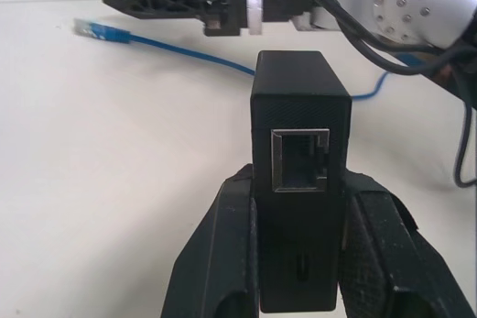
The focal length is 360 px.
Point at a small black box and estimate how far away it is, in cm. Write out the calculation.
Location: (299, 101)
Opposite edges: (254, 181), (342, 181)
Size in pixels = 342 - 254 = 88 px
Real size ≈ 1.9 cm
Depth = focal length · real size / size in pixels = 360 · 1.9 / 88 = 7.8 cm
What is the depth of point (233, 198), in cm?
7.8
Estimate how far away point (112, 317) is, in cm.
16.5
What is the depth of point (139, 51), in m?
0.316
